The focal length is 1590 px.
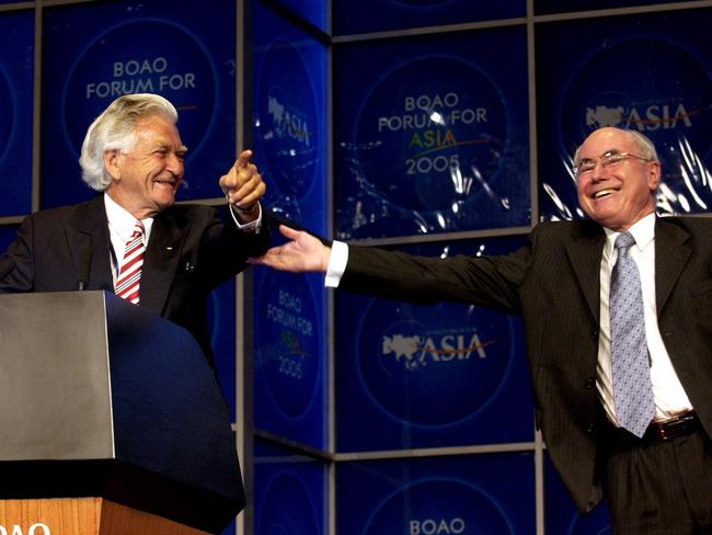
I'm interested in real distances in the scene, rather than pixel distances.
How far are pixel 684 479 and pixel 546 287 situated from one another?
2.09 feet

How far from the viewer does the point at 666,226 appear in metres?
4.21

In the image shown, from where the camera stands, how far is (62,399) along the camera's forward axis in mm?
2555

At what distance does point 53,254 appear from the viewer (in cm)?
383

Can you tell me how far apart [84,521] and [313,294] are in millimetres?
5093

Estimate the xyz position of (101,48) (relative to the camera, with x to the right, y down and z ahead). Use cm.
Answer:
(-117, -100, 728)

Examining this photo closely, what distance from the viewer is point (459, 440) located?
7.43 metres

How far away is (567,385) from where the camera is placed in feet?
13.3

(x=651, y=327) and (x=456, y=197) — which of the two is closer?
(x=651, y=327)

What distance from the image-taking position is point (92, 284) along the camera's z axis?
3771 mm

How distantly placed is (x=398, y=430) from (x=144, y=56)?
6.88ft

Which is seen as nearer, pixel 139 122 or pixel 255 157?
pixel 139 122

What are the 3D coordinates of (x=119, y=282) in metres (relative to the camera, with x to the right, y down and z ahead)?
(-0.56, 0.04, 3.78)

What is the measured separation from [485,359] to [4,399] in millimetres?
5051

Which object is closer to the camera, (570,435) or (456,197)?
(570,435)

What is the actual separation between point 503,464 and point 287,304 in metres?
1.25

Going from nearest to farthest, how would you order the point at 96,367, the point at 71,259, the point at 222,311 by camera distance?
the point at 96,367, the point at 71,259, the point at 222,311

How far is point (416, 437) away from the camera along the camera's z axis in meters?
7.47

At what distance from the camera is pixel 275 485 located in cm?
697

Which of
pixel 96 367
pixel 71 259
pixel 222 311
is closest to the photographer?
pixel 96 367

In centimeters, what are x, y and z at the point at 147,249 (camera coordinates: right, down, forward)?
(-50, -4, 383)

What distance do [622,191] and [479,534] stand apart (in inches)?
136

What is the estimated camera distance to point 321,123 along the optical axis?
779 cm
